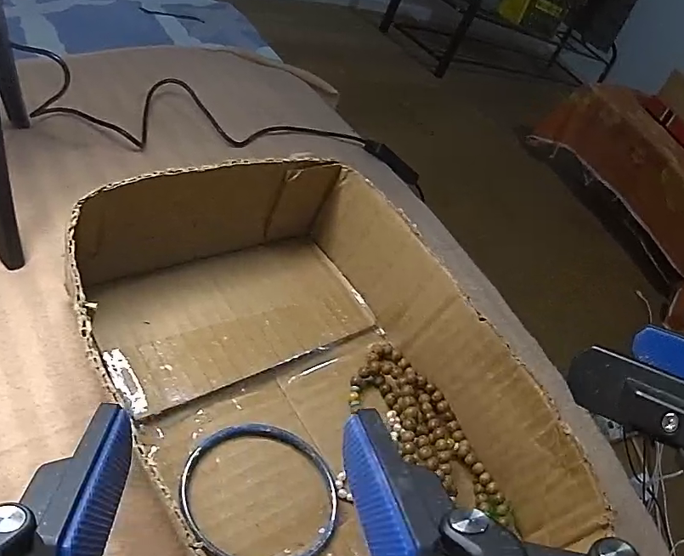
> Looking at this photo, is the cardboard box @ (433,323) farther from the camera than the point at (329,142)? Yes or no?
no
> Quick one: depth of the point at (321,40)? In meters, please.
1.505m
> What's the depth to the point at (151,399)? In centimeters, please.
21.6cm
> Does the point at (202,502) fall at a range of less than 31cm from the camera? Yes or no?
yes
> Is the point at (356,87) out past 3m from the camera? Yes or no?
no
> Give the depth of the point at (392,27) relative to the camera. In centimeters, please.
185.7cm
